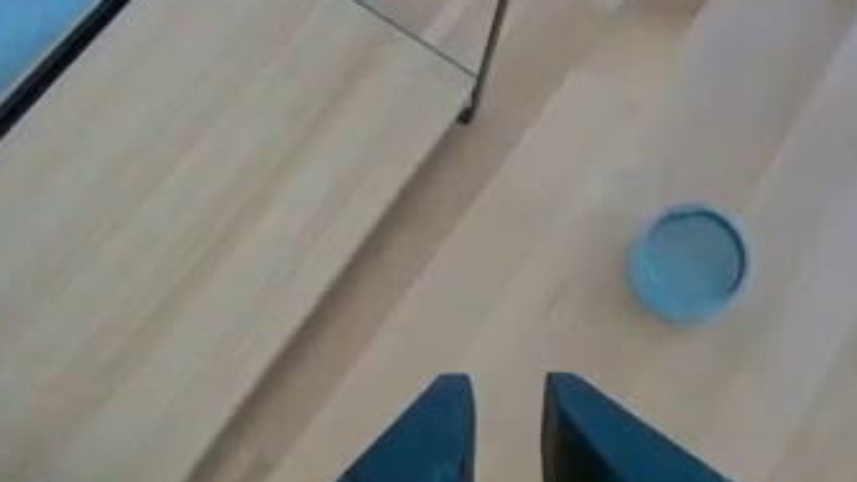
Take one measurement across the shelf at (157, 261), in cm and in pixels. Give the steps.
Actual size ≈ 19.4 cm
Opposite edges: (1, 146), (280, 352)
Size in pixels = √((280 − 1)² + (352 − 146)²) = 347 px
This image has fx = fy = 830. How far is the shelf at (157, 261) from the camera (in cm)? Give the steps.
Distance = focal length × actual size ÷ size in pixels = 830 × 19.4 ÷ 347 = 46.4 cm
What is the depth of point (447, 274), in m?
0.50
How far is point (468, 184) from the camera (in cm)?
52.0
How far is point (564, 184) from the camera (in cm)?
52.5
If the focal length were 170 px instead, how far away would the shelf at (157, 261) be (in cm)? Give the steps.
Distance = focal length × actual size ÷ size in pixels = 170 × 19.4 ÷ 347 = 9.5 cm
